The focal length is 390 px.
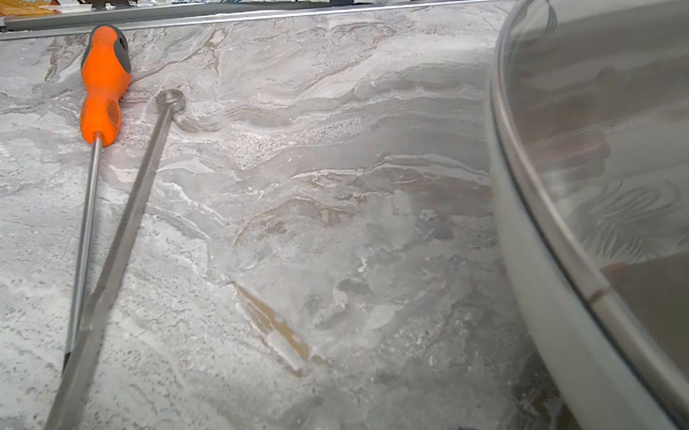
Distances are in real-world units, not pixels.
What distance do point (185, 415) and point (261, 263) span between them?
0.240 ft

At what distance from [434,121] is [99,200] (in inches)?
8.42

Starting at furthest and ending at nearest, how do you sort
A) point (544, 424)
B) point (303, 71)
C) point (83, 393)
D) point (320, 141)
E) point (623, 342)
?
point (303, 71) → point (320, 141) → point (544, 424) → point (83, 393) → point (623, 342)

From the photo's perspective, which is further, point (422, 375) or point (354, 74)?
point (354, 74)

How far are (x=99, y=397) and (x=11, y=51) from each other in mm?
321

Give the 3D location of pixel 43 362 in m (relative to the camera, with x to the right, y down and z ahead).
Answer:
(-0.127, 0.059, 0.141)

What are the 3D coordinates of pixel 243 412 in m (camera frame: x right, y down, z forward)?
(-0.039, 0.071, 0.142)

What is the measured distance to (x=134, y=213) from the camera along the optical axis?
18.8 centimetres

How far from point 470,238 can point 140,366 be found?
16.6 cm

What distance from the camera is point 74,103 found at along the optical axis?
257 mm

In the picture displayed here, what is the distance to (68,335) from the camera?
0.15 metres

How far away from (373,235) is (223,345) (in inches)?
3.60

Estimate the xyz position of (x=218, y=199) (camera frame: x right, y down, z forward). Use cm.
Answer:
(-7.2, -0.8, 21.1)

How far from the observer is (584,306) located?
0.08 m

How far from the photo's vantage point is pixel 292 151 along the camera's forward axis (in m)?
0.24

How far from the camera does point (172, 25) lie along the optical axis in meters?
0.34

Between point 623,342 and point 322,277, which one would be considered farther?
point 322,277

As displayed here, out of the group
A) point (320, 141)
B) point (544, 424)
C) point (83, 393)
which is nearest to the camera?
point (83, 393)

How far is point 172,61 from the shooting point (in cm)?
30.2

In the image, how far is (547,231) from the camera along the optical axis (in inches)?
3.68

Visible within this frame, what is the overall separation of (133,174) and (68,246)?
0.186 feet

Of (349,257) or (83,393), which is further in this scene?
(349,257)

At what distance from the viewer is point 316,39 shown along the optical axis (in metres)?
0.34
